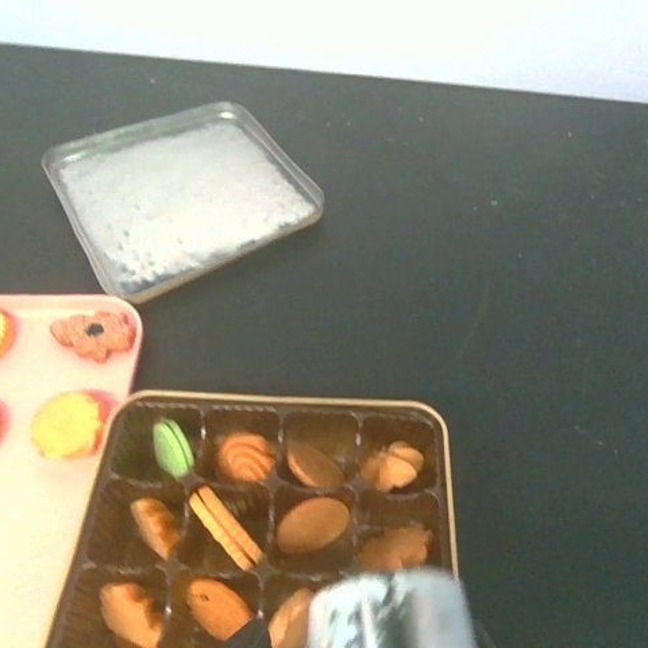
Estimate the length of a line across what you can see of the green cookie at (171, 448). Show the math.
Physical size ~ 3.2 cm
Edge pixels: (158, 422), (184, 474)
Size in pixels = sqrt((184 - 158)**2 + (474 - 422)**2) = 58 px
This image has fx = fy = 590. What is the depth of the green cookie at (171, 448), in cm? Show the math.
Distance = focal length * physical size / size in pixels = 590 * 3.2 / 58 = 32.6 cm
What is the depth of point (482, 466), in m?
0.358
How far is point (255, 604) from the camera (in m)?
0.267
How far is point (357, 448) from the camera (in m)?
0.324
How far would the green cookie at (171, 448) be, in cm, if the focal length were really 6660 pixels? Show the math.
Distance = focal length * physical size / size in pixels = 6660 * 3.2 / 58 = 367.4 cm
